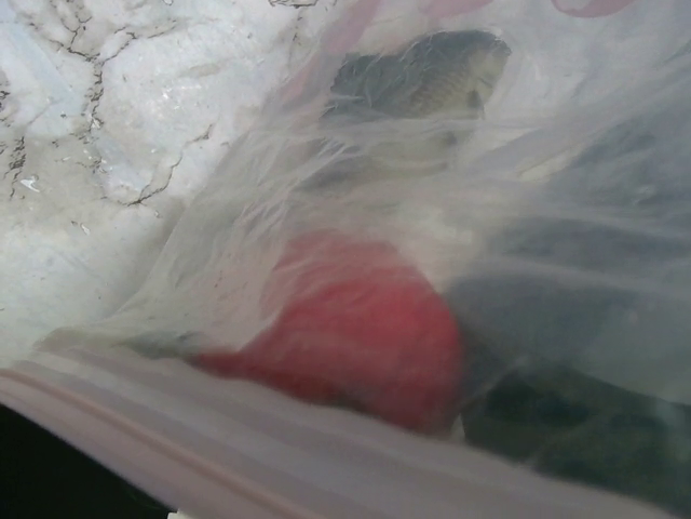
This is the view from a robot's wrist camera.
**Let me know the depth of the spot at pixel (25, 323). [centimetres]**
approx. 16.8 cm

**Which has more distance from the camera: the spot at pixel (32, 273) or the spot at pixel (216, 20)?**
the spot at pixel (216, 20)

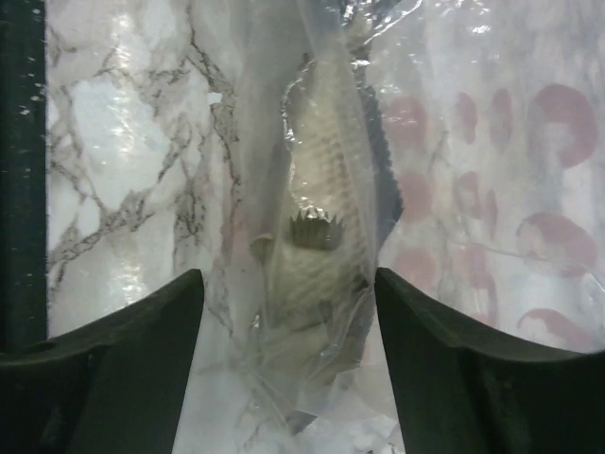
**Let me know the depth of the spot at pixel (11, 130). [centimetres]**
approx. 16.4 cm

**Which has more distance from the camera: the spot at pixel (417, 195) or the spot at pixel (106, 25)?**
the spot at pixel (417, 195)

